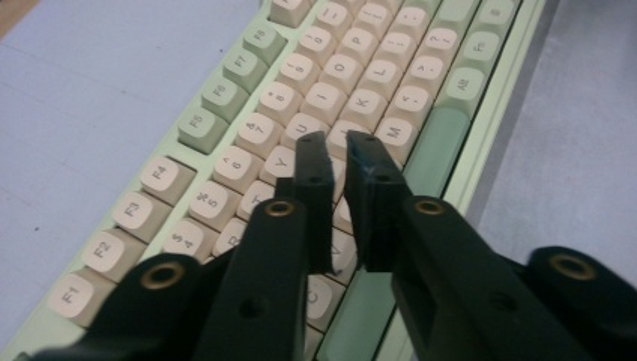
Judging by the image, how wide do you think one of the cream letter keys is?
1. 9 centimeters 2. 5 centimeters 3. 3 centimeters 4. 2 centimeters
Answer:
4. 2 centimeters
